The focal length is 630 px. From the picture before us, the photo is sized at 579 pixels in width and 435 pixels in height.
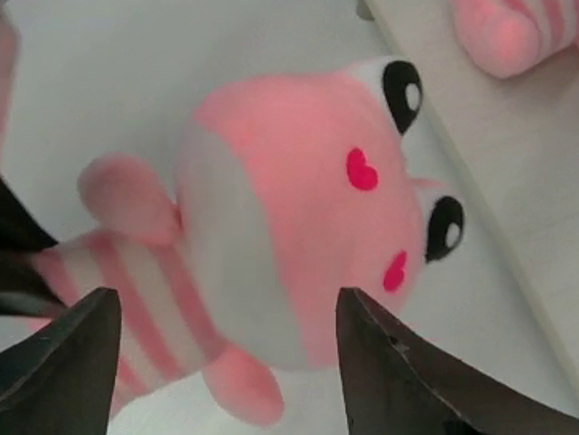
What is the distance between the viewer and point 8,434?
7.4 cm

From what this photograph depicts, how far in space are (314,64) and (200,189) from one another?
33.4cm

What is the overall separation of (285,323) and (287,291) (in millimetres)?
13

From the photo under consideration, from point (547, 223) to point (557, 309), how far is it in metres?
0.055

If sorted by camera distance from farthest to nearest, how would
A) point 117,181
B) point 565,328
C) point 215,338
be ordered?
point 565,328
point 215,338
point 117,181

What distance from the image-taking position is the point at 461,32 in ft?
1.418

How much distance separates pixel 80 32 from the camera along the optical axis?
0.544 metres

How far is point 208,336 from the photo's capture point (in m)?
0.234

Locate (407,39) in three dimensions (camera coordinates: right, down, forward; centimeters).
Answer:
(8.4, -12.8, 45.6)

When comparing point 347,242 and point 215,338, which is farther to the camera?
point 215,338

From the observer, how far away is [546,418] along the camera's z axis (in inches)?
3.15

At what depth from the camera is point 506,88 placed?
44.0 cm

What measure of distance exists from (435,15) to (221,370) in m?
0.325

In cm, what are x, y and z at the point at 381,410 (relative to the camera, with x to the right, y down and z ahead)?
(1.5, 3.2, 10.6)

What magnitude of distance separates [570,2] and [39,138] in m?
0.405

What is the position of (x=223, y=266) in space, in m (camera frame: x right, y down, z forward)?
(-0.023, 0.017, 0.215)

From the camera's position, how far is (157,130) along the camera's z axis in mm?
510

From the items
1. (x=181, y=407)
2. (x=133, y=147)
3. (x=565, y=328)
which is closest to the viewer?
(x=565, y=328)

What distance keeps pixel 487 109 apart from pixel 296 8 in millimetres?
197

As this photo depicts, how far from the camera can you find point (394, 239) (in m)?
0.218

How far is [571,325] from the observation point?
0.392m

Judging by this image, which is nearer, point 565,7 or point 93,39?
point 565,7

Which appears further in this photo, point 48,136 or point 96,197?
point 48,136
